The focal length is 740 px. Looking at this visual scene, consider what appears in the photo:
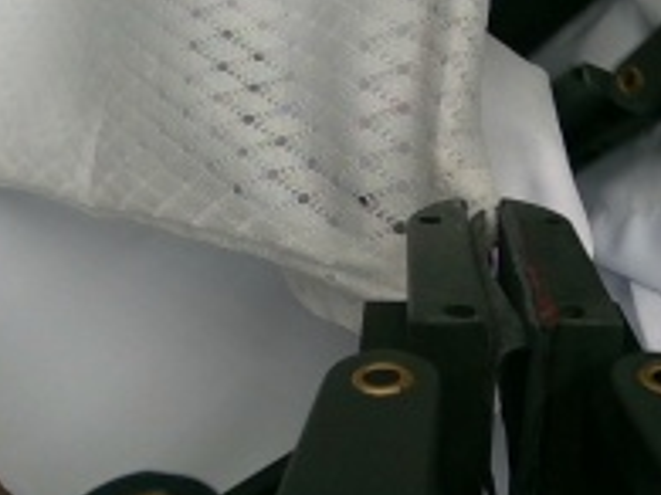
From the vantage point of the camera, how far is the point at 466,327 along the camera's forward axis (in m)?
0.074

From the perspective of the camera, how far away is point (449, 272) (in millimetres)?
84

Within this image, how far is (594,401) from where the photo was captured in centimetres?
7.1

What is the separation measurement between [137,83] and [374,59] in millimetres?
59

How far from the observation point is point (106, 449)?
0.185m

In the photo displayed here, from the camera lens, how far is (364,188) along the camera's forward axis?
0.115 meters

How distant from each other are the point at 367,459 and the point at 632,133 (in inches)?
4.29

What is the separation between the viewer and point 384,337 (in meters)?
0.085

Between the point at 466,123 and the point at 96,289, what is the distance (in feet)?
0.425

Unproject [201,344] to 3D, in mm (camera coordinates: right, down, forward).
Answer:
(-33, 25, 196)

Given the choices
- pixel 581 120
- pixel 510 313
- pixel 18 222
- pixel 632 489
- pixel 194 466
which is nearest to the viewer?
pixel 632 489

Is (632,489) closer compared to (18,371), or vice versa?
(632,489)

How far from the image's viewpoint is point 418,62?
110 mm

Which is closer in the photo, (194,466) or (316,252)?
(316,252)

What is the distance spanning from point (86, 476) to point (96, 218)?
0.071 metres

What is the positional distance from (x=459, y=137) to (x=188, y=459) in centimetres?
11.4

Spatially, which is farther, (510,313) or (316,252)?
(316,252)

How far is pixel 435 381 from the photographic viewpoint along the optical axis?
68 mm

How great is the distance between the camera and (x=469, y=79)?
11.0 cm

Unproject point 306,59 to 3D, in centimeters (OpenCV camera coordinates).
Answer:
(-0.4, -3.0, 11.9)

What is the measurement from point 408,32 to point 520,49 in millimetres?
78

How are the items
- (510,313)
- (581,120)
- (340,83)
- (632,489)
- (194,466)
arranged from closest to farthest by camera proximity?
(632,489) → (510,313) → (340,83) → (581,120) → (194,466)

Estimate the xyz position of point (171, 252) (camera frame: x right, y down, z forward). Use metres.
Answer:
(-0.043, 0.001, 0.208)
